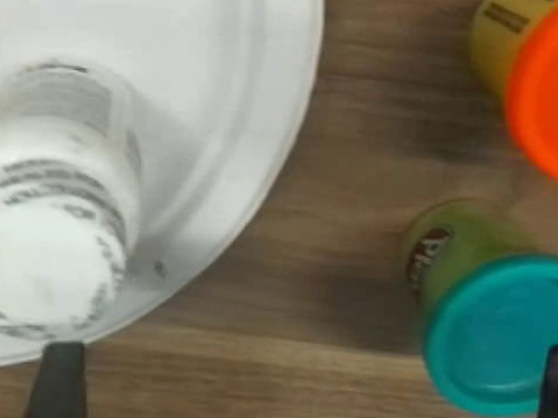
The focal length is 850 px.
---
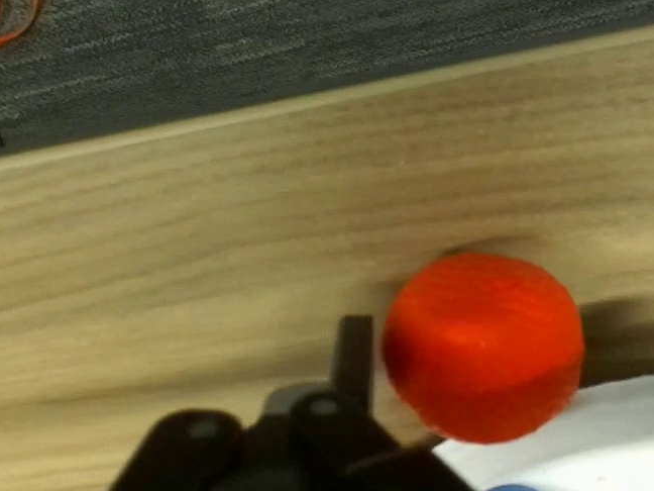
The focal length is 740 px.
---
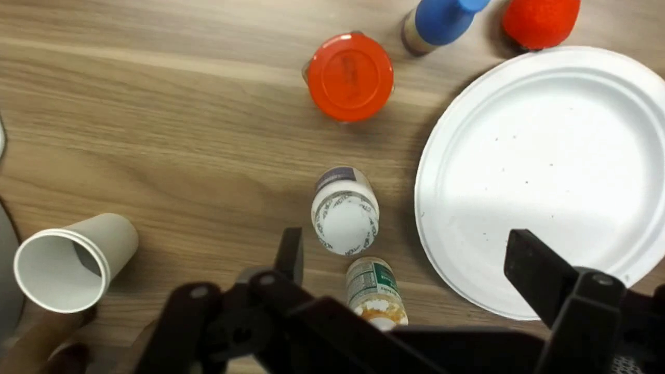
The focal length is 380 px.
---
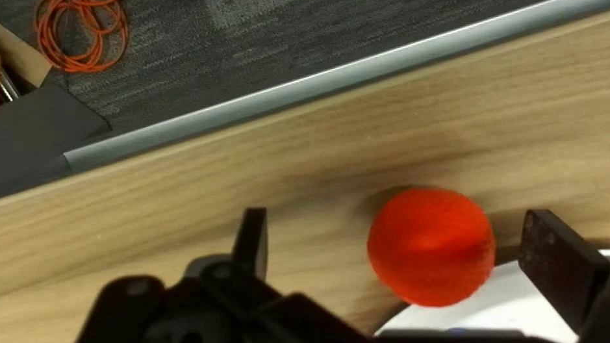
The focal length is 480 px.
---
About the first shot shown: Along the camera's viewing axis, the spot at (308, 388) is 31.4 centimetres out.
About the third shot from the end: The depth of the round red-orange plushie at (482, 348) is 14.5 centimetres.
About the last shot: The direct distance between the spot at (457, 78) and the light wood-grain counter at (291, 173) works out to 7.4 centimetres.
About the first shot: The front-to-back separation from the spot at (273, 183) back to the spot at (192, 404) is 5.6 centimetres.
